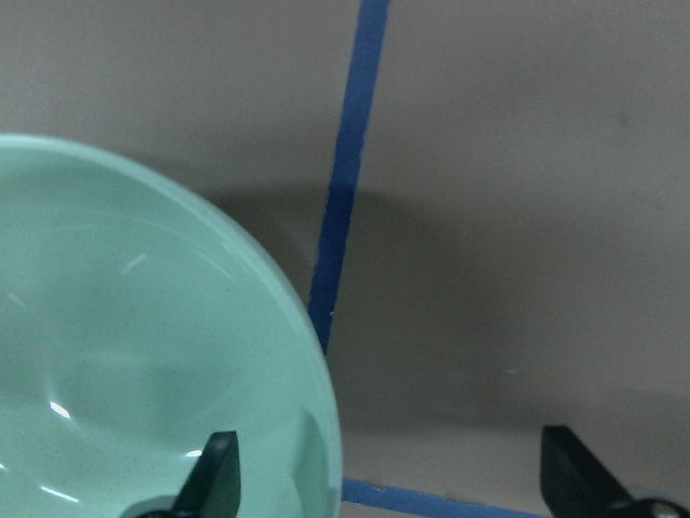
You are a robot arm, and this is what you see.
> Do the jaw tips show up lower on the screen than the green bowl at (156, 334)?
Yes.
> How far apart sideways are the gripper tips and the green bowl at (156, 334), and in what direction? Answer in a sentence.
That's 81mm left.
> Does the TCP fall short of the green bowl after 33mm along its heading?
no
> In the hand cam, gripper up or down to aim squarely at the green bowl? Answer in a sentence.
It's up.
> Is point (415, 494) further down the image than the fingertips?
Yes.
